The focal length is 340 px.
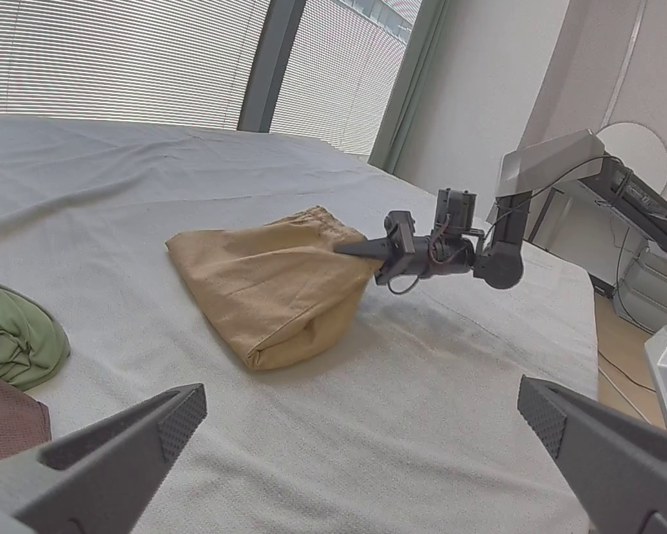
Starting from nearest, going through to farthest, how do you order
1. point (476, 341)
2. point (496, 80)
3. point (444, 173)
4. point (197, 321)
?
point (197, 321), point (476, 341), point (496, 80), point (444, 173)

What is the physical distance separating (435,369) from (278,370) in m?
0.202

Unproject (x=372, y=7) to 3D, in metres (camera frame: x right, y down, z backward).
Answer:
(0.205, -1.445, -1.532)

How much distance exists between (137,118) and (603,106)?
294.3 centimetres

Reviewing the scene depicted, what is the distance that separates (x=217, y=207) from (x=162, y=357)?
1.255 ft

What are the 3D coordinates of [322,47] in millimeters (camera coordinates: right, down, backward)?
(-71, -1109, -1486)

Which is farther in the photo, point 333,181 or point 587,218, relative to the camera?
point 587,218

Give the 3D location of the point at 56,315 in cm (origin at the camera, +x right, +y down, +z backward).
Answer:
(-29.0, 5.9, -29.8)

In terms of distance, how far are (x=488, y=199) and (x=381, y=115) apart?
2.936 feet

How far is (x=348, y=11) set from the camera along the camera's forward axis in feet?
4.759

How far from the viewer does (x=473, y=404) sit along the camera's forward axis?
1.236ft

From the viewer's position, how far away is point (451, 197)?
446 mm

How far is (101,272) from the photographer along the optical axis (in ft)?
1.220

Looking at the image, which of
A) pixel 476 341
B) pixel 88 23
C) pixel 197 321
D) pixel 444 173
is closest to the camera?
pixel 197 321

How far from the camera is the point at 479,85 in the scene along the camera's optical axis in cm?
180.3

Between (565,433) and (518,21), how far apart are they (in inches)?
93.34

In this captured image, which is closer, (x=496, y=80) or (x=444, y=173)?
(x=496, y=80)

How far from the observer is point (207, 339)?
0.352 meters

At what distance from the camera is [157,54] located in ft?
3.324

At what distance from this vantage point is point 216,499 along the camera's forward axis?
0.726 feet

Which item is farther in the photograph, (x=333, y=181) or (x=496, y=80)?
(x=496, y=80)

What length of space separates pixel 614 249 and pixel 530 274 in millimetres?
2088

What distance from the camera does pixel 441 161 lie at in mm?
2088
